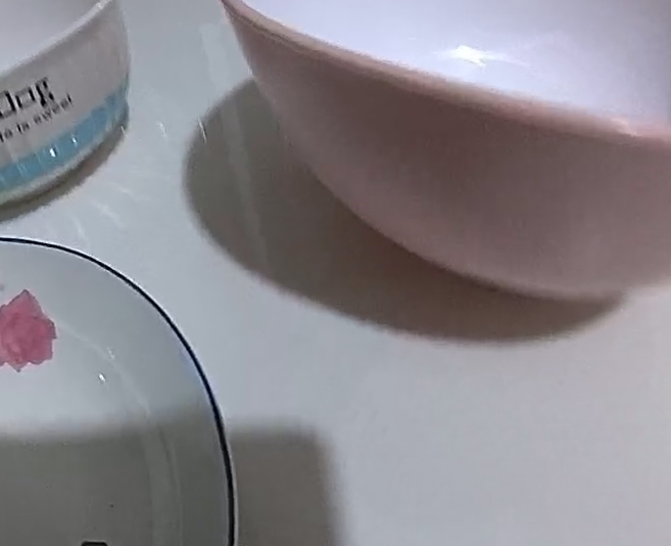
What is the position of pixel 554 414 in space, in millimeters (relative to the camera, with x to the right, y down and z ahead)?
(56, 32, 147)

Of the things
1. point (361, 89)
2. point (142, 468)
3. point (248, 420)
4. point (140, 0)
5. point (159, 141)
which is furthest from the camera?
point (140, 0)

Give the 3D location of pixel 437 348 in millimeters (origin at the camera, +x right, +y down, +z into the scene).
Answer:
(27, 18, 161)

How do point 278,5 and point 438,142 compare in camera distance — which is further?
point 278,5

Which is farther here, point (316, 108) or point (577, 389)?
point (577, 389)

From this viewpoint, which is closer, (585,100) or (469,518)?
(469,518)

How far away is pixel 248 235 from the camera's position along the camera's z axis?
0.625ft

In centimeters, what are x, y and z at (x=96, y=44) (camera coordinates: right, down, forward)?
(-6.9, -7.5, 17.9)

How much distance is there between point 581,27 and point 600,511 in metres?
0.15

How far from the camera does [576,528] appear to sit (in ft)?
0.42

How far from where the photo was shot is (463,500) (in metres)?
0.13

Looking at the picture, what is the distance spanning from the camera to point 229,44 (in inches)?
11.16

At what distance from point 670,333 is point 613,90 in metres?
0.09

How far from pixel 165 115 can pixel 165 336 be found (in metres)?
0.14

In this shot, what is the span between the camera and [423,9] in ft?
0.65

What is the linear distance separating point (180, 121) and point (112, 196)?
0.05m

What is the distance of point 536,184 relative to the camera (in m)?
0.10

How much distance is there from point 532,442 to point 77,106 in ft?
0.53

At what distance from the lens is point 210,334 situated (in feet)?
0.54

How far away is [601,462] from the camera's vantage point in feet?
0.45

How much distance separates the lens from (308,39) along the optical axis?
103 millimetres

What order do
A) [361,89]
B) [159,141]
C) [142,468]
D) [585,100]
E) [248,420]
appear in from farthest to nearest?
[159,141] > [585,100] > [248,420] > [142,468] > [361,89]

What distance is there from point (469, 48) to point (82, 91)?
0.424ft
